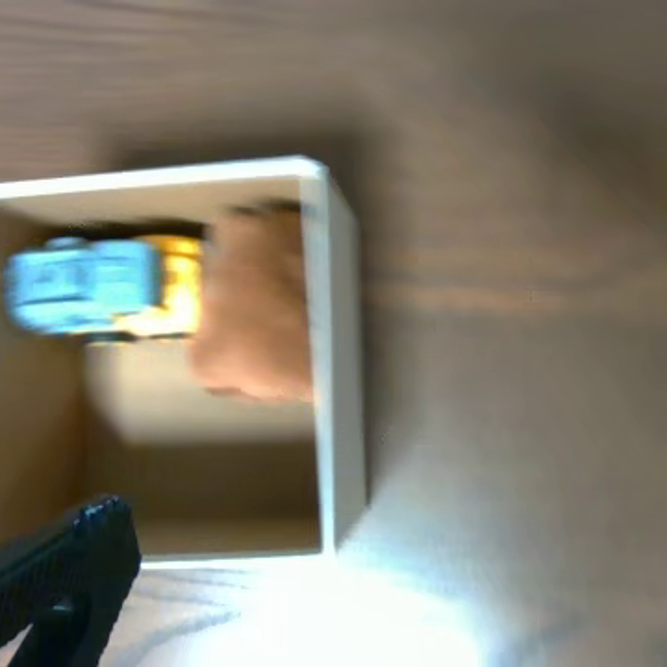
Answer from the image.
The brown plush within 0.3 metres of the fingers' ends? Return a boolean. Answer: true
